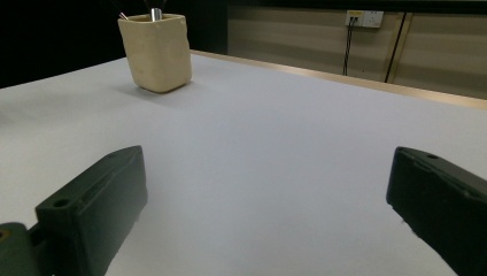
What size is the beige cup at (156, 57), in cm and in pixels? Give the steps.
Real size ≈ 10.3 cm
Opposite edges: (151, 21), (162, 92)
Size in the image = √((162 − 151)² + (92 − 21)²) = 72 px
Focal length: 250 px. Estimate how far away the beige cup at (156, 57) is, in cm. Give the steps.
Distance = focal length × real size / size in the image = 250 × 10.3 / 72 = 35.8 cm
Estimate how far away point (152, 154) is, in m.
0.264
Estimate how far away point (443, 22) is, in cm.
111.7
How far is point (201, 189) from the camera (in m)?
0.219
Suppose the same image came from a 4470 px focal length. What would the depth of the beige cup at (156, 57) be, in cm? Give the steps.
Distance = focal length × real size / size in the image = 4470 × 10.3 / 72 = 639.5 cm
